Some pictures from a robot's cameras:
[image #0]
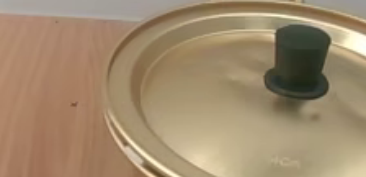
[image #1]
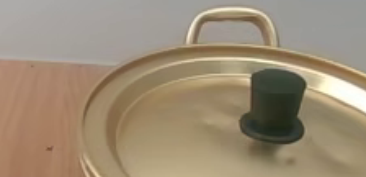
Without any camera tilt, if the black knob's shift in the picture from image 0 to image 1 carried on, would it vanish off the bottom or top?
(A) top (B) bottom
B

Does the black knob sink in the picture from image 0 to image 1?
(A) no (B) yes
B

